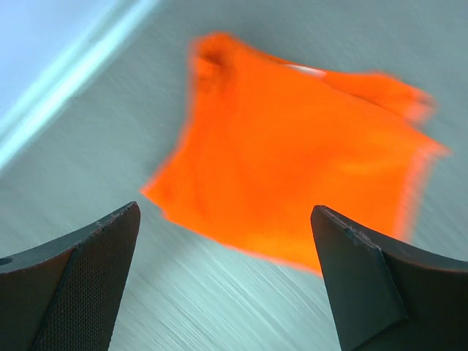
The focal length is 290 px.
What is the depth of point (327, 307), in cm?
31.9
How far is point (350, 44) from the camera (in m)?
0.282
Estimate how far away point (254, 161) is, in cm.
29.8
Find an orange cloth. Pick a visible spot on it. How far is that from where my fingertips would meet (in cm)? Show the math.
Where the fingertips would meet: at (228, 212), depth ≈ 14.9 cm
Orange cloth: at (281, 139), depth ≈ 29.5 cm
Ahead = object depth - fingertip depth = 29.5 - 14.9 = 14.6 cm
Right of the fingertips ≈ 5.2 cm
Down from the fingertips ≈ -5.7 cm
Total distance = sqrt(ahead^2 + right^2 + down^2) = sqrt(14.6^2 + 5.2^2 + (-5.7)^2) = 16.5 cm
